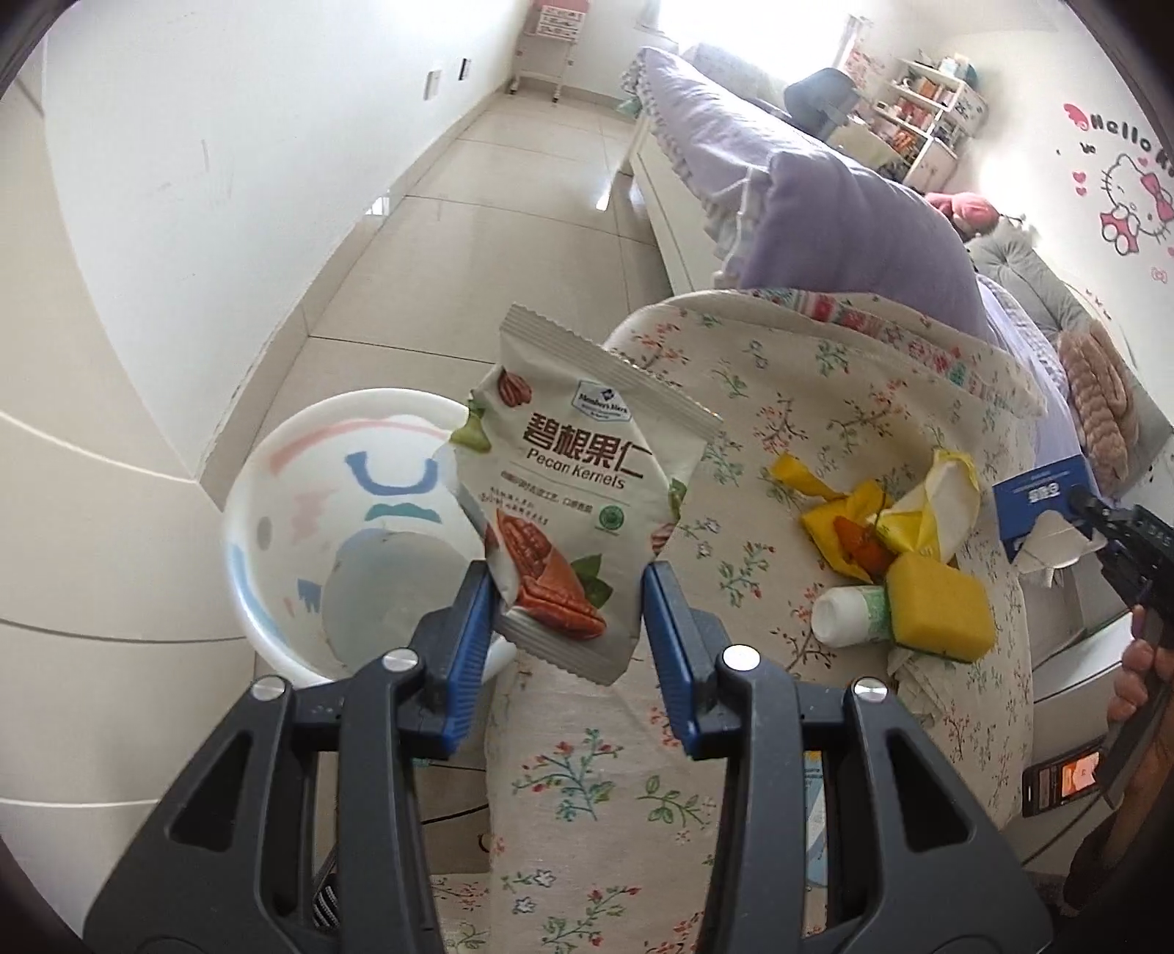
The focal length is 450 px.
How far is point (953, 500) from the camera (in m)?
0.24
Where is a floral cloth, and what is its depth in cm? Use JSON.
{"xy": [605, 820], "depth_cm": 15.9}
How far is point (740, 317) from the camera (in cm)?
31.8
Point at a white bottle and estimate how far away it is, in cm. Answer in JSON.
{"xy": [850, 614], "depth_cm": 22.2}
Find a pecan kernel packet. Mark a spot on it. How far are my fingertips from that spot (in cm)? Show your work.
Where the fingertips would meet: pixel (568, 579), depth ≈ 13.1 cm
Pecan kernel packet: pixel (577, 452), depth ≈ 11.7 cm
Ahead = object depth - fingertip depth = 11.7 - 13.1 = -1.4 cm
Right of the fingertips ≈ 0.2 cm
Down from the fingertips ≈ -3.7 cm
Total distance = sqrt(ahead^2 + right^2 + down^2) = sqrt((-1.4)^2 + 0.2^2 + (-3.7)^2) = 4.0 cm
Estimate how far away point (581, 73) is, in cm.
202.7
